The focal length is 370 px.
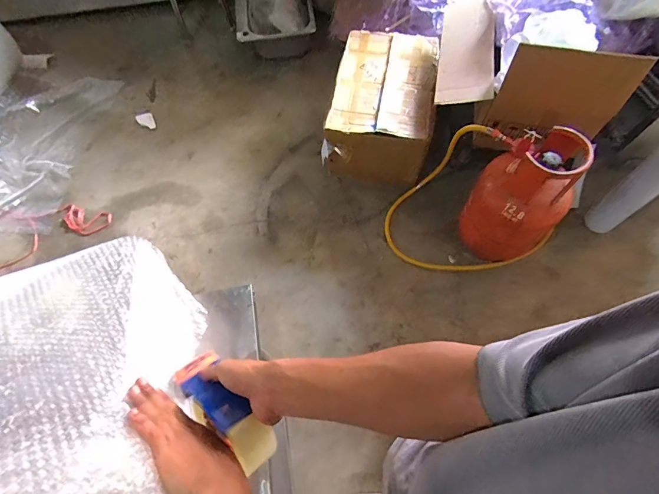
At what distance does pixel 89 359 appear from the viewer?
48.5 cm

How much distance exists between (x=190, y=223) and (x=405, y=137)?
38.51 inches

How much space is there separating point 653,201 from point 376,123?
3.745ft

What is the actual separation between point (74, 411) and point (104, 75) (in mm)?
2214

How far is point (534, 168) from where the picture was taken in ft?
3.519

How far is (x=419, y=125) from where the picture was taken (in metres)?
1.481

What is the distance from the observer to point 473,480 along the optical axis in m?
0.302

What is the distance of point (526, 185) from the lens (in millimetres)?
1125

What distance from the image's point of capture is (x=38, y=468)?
0.341 metres

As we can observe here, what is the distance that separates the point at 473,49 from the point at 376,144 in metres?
0.497

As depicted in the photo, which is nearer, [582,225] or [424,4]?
[582,225]

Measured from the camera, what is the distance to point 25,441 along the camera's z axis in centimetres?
36.7

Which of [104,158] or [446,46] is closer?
[446,46]

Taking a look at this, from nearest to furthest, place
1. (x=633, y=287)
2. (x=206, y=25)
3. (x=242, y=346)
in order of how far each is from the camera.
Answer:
(x=242, y=346) < (x=633, y=287) < (x=206, y=25)

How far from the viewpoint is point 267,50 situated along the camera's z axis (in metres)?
1.967

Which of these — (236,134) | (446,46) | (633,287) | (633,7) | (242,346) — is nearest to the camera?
(242,346)

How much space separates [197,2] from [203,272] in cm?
159.6

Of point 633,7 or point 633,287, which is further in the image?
point 633,287

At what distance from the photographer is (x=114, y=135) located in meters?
1.831

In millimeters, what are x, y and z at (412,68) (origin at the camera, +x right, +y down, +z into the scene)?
(353, -760, 1597)

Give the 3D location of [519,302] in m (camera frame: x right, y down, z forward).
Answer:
(0.709, 0.208, 1.402)

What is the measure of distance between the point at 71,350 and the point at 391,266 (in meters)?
1.120

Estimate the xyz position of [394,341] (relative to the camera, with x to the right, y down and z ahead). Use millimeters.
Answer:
(240, 349, 1383)
